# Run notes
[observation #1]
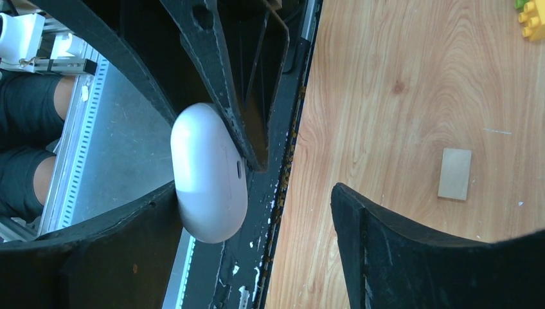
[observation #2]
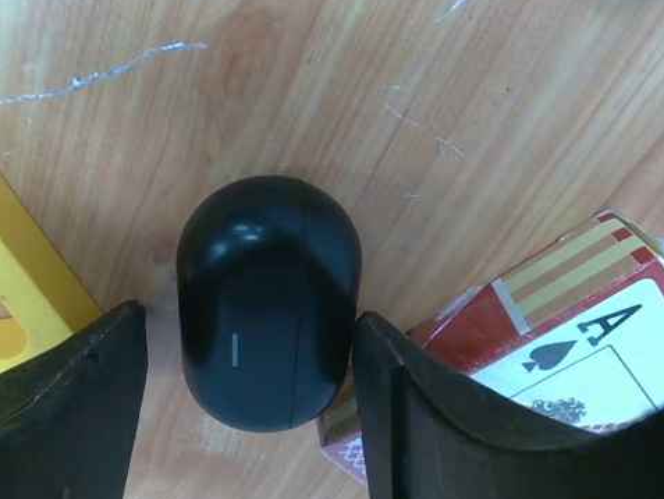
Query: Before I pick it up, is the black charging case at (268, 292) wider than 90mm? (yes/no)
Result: No.
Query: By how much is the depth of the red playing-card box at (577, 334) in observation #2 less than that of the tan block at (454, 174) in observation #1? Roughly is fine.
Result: 139mm.
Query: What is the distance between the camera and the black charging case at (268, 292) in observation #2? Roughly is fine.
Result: Roughly 120mm.
